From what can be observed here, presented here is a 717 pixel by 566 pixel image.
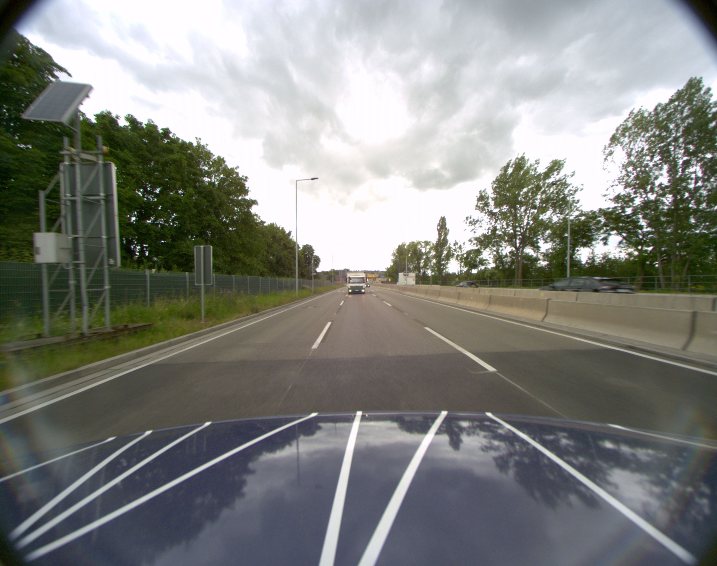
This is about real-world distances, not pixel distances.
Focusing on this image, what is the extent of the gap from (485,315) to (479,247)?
4144cm

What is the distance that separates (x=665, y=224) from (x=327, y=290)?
3908 cm

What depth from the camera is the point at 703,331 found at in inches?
176

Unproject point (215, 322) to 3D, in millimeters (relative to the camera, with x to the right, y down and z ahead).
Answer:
(-5914, 1492, 10327)

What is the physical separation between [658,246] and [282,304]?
108 ft

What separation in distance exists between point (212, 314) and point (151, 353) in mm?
5406

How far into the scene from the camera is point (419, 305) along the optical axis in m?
14.4

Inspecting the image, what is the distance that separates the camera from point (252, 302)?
14.9 meters

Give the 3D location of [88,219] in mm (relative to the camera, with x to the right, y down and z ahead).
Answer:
(-6399, -1561, 5943)

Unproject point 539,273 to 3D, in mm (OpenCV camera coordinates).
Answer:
(27896, -1922, 39102)

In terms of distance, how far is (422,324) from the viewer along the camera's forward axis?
337 inches

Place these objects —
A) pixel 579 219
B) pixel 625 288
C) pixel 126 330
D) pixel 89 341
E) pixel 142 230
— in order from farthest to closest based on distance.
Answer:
pixel 579 219
pixel 142 230
pixel 625 288
pixel 126 330
pixel 89 341

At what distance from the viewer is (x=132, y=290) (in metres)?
10.1

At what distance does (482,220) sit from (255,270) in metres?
38.3

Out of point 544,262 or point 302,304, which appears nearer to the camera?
point 302,304

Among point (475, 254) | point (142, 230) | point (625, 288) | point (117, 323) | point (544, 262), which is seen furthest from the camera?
point (475, 254)

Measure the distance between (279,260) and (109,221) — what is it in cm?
4794

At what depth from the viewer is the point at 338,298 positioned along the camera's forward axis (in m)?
26.3

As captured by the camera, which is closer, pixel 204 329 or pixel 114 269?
pixel 114 269

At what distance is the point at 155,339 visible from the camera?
682 cm

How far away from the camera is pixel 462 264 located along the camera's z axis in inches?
2502

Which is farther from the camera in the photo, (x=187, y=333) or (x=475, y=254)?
(x=475, y=254)

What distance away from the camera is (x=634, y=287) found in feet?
30.9
